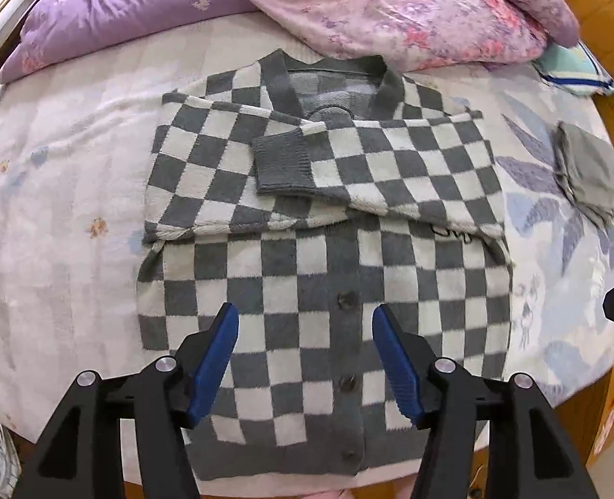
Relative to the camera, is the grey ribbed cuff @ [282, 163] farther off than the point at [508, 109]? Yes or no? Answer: no
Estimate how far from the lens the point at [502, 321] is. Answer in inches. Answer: about 14.3 inches
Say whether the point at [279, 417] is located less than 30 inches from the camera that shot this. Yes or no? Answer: yes
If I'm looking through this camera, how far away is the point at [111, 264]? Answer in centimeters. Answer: about 34.8 centimeters
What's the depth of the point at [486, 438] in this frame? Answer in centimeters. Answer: about 35.3 centimeters
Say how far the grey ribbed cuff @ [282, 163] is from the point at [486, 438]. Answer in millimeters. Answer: about 583 millimeters
